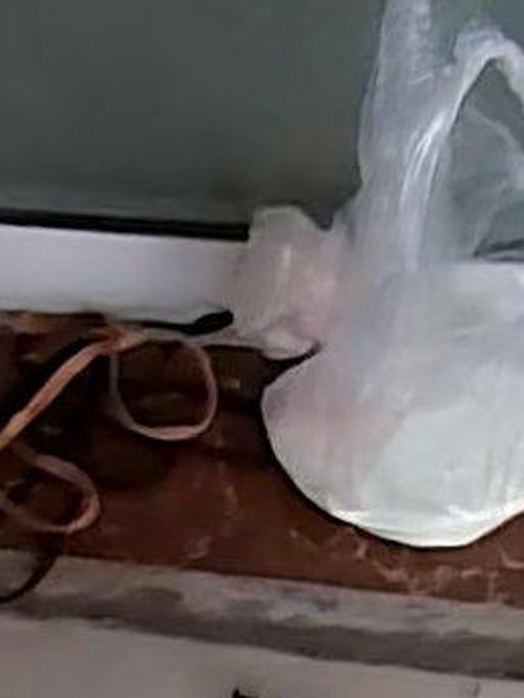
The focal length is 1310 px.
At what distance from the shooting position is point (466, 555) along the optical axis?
565mm

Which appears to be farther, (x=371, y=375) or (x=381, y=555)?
(x=381, y=555)

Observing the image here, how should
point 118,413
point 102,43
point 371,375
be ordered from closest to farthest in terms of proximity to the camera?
1. point 371,375
2. point 102,43
3. point 118,413

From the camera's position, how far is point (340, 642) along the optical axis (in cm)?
56.4

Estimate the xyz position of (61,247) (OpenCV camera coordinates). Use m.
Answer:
(-0.095, -0.048, 0.618)

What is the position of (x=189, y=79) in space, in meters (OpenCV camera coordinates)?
(-0.031, -0.113, 0.560)

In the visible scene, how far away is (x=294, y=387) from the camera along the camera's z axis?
548mm

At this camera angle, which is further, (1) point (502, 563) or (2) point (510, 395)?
(1) point (502, 563)

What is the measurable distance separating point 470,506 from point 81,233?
21.5 centimetres

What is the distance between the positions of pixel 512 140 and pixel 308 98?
93 mm

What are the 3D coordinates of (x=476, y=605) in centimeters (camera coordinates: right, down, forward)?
(8.9, 10.7, 55.4)

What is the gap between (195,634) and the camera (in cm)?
56.9

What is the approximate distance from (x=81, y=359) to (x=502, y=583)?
8.36 inches

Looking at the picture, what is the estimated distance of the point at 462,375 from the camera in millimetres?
493

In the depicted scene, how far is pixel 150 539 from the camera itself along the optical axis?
1.866 ft

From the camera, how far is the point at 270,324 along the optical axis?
547 mm

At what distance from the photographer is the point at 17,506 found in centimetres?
57.5

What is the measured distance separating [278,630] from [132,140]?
0.225 m

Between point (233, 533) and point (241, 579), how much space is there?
0.072ft

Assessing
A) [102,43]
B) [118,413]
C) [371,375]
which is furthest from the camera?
[118,413]

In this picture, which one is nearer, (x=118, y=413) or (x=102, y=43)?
(x=102, y=43)

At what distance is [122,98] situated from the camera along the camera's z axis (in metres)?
0.570

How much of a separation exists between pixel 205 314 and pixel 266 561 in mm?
131
